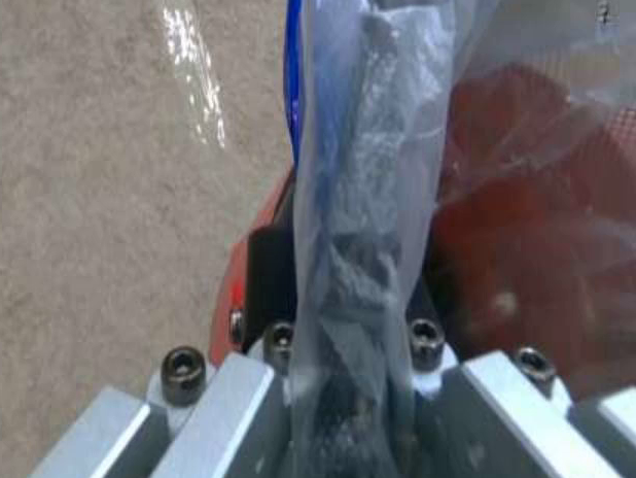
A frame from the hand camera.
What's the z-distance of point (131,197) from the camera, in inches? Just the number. 17.9
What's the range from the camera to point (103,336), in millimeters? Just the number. 412
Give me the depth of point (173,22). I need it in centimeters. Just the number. 52.5
